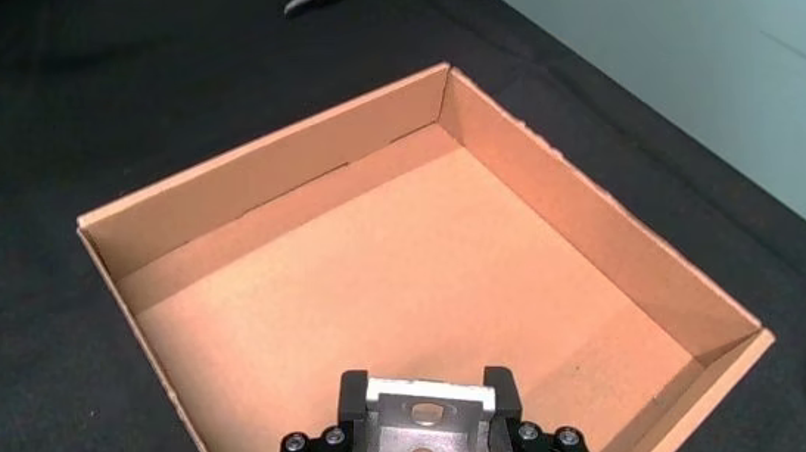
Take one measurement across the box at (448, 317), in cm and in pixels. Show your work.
True span ≈ 21.1 cm
Edge pixels: (189, 430), (647, 231)
Span in pixels = sqrt((647 - 189)^2 + (430 - 231)^2) = 499 px
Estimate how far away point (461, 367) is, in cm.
24.8
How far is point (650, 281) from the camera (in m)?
0.27
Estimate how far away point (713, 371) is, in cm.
23.7
